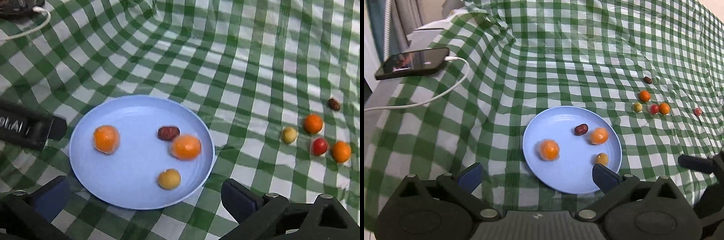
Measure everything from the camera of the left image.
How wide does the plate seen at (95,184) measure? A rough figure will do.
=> The plate seen at (95,184) measures 197 mm across.
